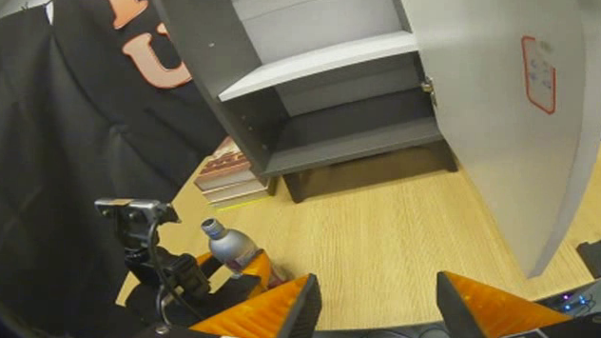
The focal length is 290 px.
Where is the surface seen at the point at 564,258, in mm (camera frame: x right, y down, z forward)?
(392, 159, 274)

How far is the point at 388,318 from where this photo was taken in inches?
14.07

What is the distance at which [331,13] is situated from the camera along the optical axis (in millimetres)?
723

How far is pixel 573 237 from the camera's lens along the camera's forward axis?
288 millimetres

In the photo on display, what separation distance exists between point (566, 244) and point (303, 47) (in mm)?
863

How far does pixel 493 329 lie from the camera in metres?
0.07

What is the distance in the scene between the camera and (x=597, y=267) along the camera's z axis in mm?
211

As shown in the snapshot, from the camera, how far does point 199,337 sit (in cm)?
7.7

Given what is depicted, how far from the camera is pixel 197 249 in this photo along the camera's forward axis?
2.185 ft

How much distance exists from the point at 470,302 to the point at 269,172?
59.0cm

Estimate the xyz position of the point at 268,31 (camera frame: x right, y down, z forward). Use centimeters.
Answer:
(-12.2, -46.2, 76.9)

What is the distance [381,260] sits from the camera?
1.496ft

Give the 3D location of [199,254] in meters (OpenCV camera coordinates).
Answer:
(-0.262, 0.229, 0.645)

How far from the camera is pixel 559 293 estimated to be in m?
0.24
